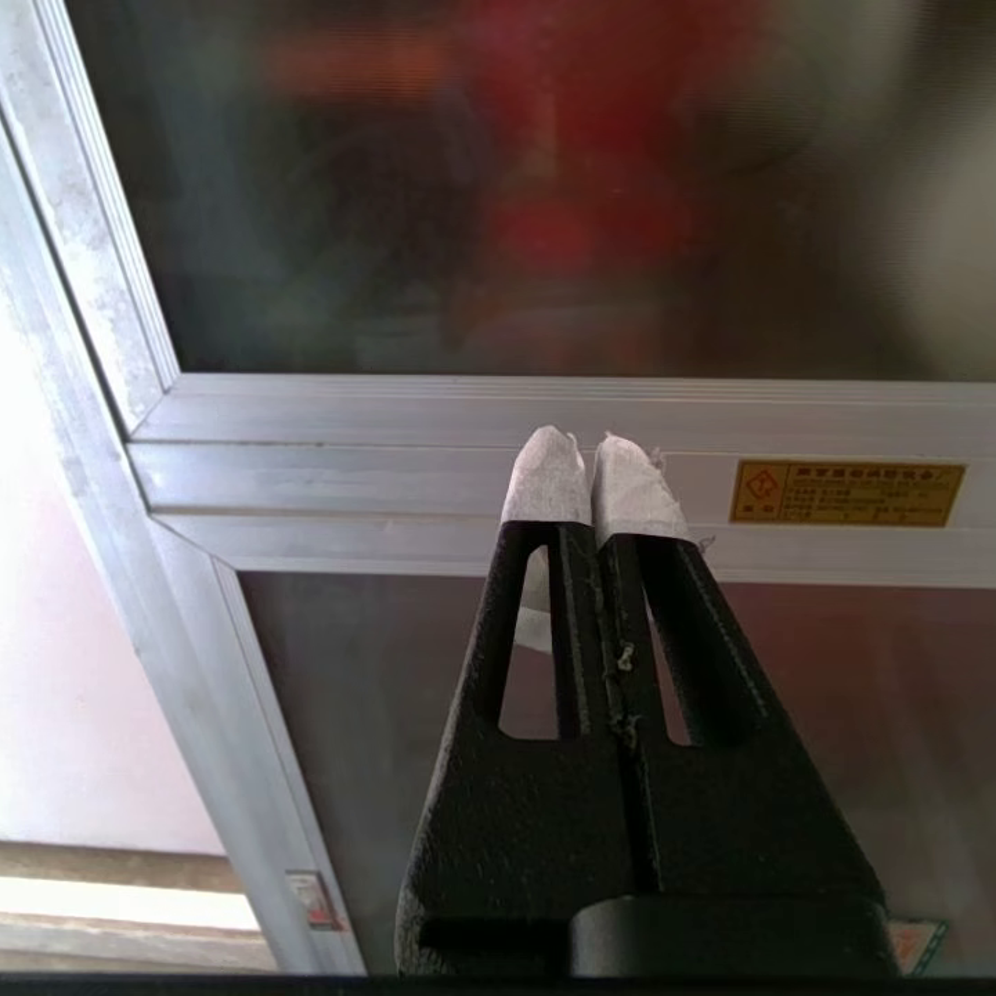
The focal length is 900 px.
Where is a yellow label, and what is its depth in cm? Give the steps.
Position in the image: (798, 493)
Opposite edges: (735, 490), (955, 496)
Span in pixels = sqrt((955 - 735)**2 + (496 - 490)**2) = 220 px
Actual span ~ 8.7 cm
Distance from the camera = focal length * actual span / span in pixels = 900 * 8.7 / 220 = 35.6 cm
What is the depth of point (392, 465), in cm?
38.1
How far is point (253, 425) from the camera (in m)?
0.377
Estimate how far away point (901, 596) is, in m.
0.400
